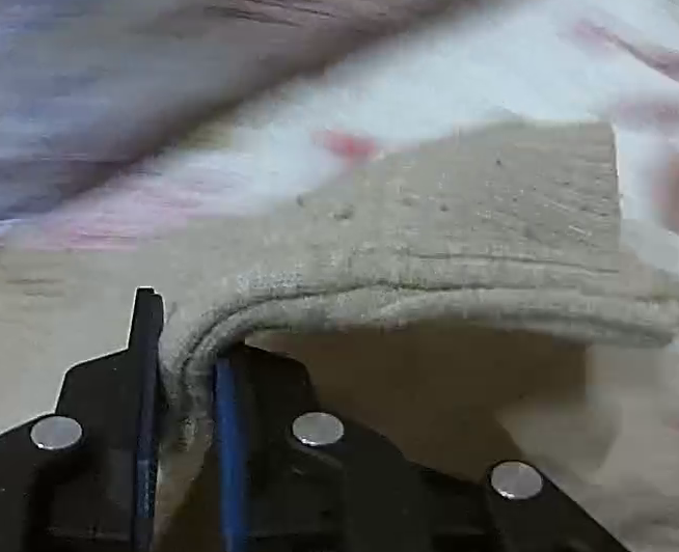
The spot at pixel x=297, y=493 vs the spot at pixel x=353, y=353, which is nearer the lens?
the spot at pixel x=297, y=493
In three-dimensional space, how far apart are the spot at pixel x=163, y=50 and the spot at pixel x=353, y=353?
15.3 cm
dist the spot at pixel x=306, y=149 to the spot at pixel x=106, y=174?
10.7 cm
